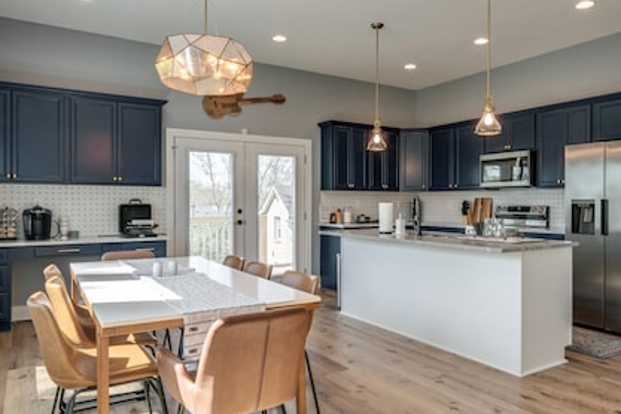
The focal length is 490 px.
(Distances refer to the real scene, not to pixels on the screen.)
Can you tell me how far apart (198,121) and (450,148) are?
11.6 feet

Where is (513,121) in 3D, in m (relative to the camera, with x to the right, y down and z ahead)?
(2.60, -1.10, 6.13)

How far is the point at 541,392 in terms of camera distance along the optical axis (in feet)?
10.4

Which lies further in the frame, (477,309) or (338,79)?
(338,79)

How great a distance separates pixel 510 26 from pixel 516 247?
2.81 metres

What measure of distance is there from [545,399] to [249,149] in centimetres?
467

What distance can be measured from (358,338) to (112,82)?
400 cm

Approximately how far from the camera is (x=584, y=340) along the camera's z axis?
4.34m

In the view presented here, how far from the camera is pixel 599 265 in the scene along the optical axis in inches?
182

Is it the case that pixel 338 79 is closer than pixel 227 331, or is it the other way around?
pixel 227 331

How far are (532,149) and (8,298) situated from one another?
588 centimetres

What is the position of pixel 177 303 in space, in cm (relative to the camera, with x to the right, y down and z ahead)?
(-63, 46, 242)

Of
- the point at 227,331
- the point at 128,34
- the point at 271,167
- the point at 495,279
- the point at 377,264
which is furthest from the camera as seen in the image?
the point at 271,167

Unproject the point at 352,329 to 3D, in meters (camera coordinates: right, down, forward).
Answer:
(0.42, 1.19, 4.80)

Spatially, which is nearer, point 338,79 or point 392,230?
point 392,230

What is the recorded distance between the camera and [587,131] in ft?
17.2

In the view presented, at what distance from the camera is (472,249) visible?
3.60 metres

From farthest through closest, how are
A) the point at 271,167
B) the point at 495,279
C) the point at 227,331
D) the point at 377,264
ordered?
the point at 271,167 > the point at 377,264 > the point at 495,279 > the point at 227,331

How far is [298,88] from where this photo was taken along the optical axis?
22.9 ft

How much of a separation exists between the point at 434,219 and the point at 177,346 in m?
4.73

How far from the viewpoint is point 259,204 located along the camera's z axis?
6.67 metres

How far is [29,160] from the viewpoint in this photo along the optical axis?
17.2 feet

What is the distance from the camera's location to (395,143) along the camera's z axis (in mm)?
7537
